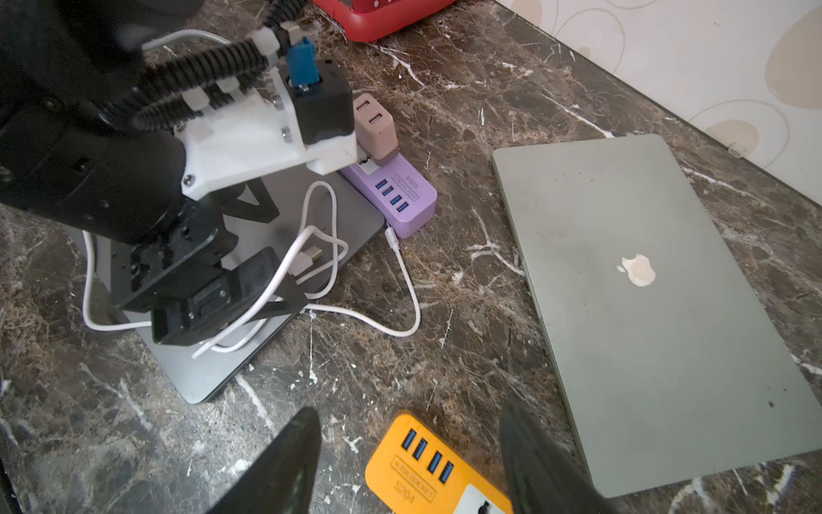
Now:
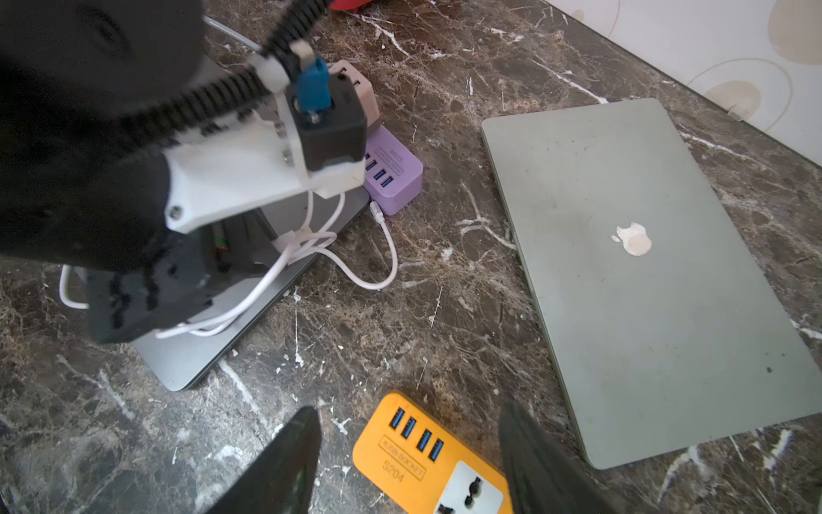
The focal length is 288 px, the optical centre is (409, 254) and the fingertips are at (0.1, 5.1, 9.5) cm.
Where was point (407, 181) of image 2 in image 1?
[421, 207]
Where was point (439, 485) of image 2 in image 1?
[448, 507]
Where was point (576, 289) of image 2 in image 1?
[582, 317]
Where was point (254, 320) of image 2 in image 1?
[271, 336]
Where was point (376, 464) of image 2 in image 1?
[388, 484]
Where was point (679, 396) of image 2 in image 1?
[683, 427]
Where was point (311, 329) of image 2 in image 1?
[326, 346]
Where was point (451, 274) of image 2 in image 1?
[461, 298]
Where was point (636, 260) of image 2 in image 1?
[641, 290]
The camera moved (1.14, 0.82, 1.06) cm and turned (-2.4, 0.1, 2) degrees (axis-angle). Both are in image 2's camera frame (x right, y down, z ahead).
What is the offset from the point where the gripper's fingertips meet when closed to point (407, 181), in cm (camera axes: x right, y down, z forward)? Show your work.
Match in image 1: (421, 207)
Lens distortion: small, but non-square pixels can throw off triangulation
Estimated depth ≈ 25.8 cm
Right of the camera ≈ -0.2 cm
Down from the camera ≈ -6.1 cm
From the fingertips = (right, down, depth) - fingertips = (-0.2, -6.1, 25.8) - (0.1, 5.1, 9.5) = (-0.3, -11.2, 16.3) cm
Would the fingertips close on that exact spot? no
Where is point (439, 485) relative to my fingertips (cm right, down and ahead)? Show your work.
Match in image 1: (448, 507)
Lens distortion: small
With the camera's turn undone = (448, 507) rotated by (2.4, -0.1, -2) degrees = (454, 485)
Shift in x = 454 - 439 = 15 px
Pixels from centre = 454 - 409 = 45 px
Depth = (focal length × move right - pixels from centre × move ahead) / shift = (288 × 1.14 - 45 × 1.06) / 15 = (328.32 - 47.7) / 15 = 280.62 / 15 = 18.7 cm
Right of the camera ≈ 1.9 cm
Down from the camera ≈ 14.0 cm
From the fingertips = (right, down, depth) - fingertips = (1.9, 14.0, 18.7) - (0.1, 5.1, 9.5) = (1.8, 8.9, 9.2) cm
Would the fingertips close on that exact spot? no
